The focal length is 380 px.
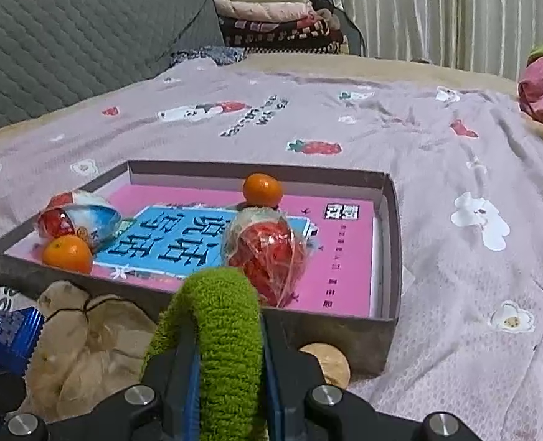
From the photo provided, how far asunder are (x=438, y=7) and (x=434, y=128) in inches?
88.81

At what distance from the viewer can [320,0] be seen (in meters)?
2.103

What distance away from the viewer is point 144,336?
185mm

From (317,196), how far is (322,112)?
33.9 cm

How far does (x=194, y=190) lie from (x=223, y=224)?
0.309 ft

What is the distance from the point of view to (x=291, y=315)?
0.611 feet

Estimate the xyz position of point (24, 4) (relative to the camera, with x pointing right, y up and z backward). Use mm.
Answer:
(-639, 586, -738)

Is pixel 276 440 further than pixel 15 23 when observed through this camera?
No

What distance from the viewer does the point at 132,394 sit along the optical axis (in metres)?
0.074

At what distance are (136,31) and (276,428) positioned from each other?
4.670 feet

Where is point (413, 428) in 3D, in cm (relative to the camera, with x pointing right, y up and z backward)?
(3.2, -4.5, -7.1)

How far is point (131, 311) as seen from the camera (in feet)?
0.644

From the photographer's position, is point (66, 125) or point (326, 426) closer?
point (326, 426)

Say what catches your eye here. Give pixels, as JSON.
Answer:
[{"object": "green ring", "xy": [220, 385]}]

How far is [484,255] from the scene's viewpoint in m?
0.286

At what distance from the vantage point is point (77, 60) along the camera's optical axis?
3.136ft

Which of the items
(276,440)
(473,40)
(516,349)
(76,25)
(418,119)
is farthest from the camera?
(473,40)

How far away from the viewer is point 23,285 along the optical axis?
0.241 meters
